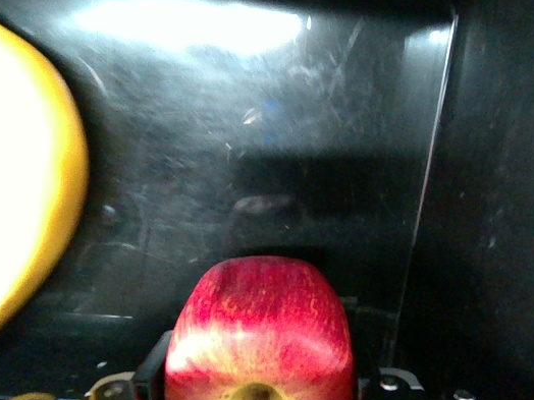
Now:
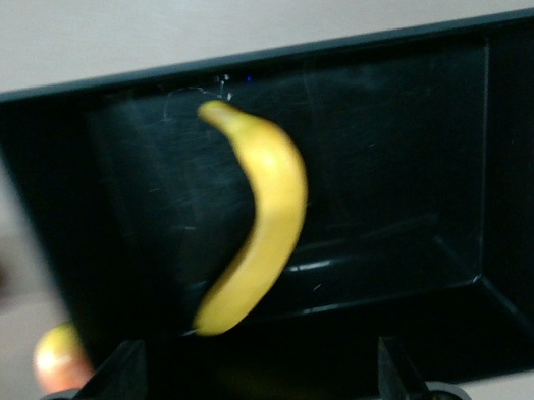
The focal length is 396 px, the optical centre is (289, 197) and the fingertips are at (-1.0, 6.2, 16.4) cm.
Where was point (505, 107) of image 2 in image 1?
[461, 130]
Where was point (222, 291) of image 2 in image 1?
out of view
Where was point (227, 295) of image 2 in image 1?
out of view
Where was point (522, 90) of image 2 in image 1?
[490, 97]
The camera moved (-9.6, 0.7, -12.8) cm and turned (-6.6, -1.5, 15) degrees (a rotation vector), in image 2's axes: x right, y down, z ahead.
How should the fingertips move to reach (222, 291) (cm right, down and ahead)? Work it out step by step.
In image 1: out of view, so can't triangulate
Estimated depth ≈ 30.6 cm
Right of the camera = (x - centre x) × depth / focal length = (222 - 289) × 30.6 / 396 = -5.2 cm
Down from the camera = (y - centre y) × depth / focal length = (291 - 197) × 30.6 / 396 = 7.3 cm
Offset = (right, down, depth) - fingertips = (-5.2, 7.3, 30.6) - (-1.0, 6.2, 16.4) = (-4.2, 1.1, 14.2) cm
Between the fingers? no
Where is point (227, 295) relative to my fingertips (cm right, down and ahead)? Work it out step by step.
In image 1: out of view, so can't triangulate
Estimated depth ≈ 30.6 cm
Right of the camera = (x - centre x) × depth / focal length = (227 - 289) × 30.6 / 396 = -4.8 cm
Down from the camera = (y - centre y) × depth / focal length = (295 - 197) × 30.6 / 396 = 7.6 cm
Offset = (right, down, depth) - fingertips = (-4.8, 7.6, 30.6) - (-1.0, 6.2, 16.4) = (-3.8, 1.4, 14.2) cm
Between the fingers? no
